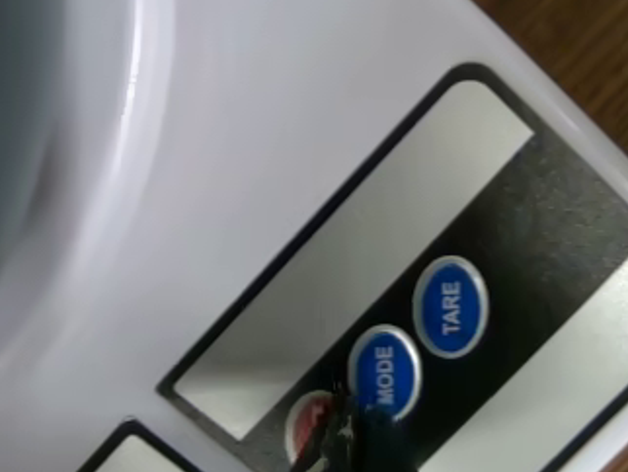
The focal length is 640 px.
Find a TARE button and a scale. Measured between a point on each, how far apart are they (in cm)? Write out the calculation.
TARE button: at (449, 305), depth ≈ 9.5 cm
Scale: at (330, 82), depth ≈ 9.1 cm
Offset across the image ≈ 3.7 cm
Depth offset = 9.5 - 9.1 = 0.4 cm
Total distance = √(offset across the image² + depth offset²) = √(3.7² + 0.4²) = 3.7 cm
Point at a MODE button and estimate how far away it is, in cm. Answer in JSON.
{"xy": [385, 371], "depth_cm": 9.7}
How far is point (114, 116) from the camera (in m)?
0.092
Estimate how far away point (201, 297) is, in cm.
9.5
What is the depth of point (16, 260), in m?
0.095
